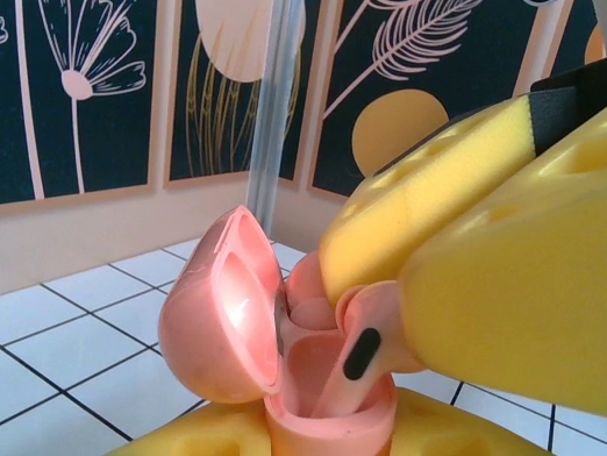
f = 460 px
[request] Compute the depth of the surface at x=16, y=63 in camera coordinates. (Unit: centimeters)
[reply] about 49.6 cm
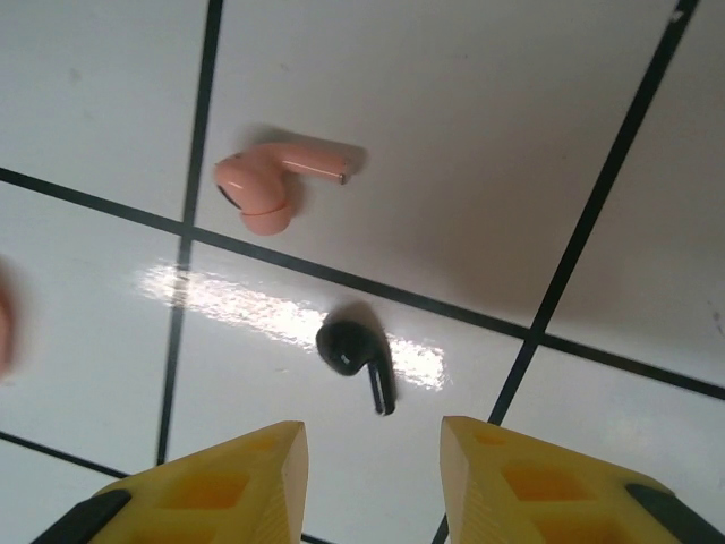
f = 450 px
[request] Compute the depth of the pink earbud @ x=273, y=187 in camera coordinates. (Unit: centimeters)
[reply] about 10.7 cm
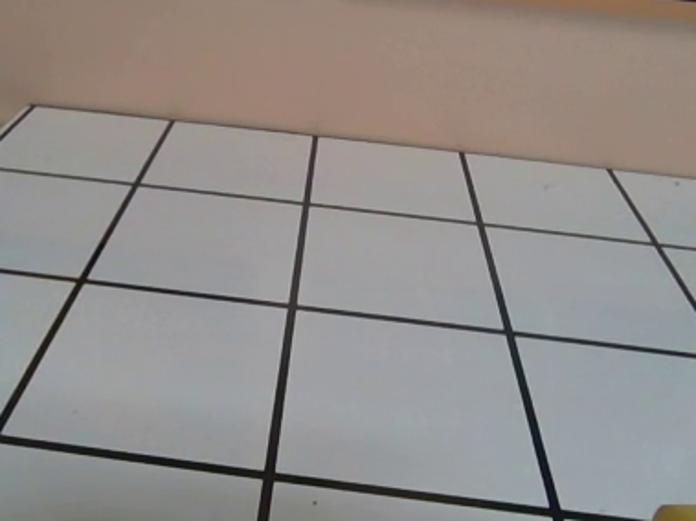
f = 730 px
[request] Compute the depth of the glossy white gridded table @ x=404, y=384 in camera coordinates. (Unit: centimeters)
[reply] about 30.1 cm
